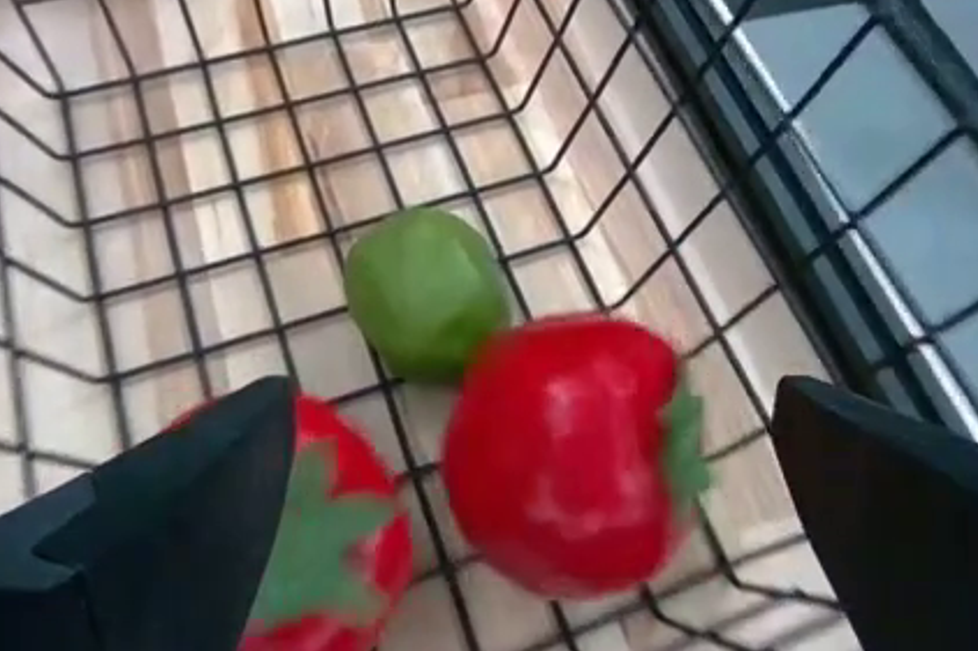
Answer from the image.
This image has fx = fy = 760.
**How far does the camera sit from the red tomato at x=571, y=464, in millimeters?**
163

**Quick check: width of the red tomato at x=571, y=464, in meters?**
0.059

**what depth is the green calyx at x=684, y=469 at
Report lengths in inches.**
6.9

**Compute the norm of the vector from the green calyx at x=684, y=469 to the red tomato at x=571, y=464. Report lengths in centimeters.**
3.0

